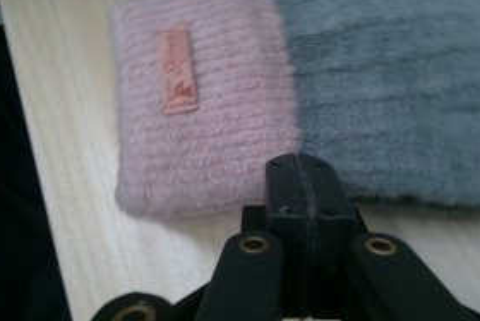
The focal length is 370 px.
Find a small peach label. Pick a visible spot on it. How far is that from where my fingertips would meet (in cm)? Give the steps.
Where the fingertips would meet: pixel (287, 177), depth ≈ 11.2 cm
Small peach label: pixel (177, 69), depth ≈ 12.5 cm
Forward = object depth − fingertip depth = 12.5 − 11.2 = 1.3 cm
Right of the fingertips ≈ -3.6 cm
Down from the fingertips ≈ -3.5 cm
Distance = √(forward² + right² + down²) = √(1.3² + (-3.6)² + (-3.5)²) = 5.2 cm
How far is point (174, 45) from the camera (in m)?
0.130
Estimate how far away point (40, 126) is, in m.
0.164
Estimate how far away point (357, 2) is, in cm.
13.5
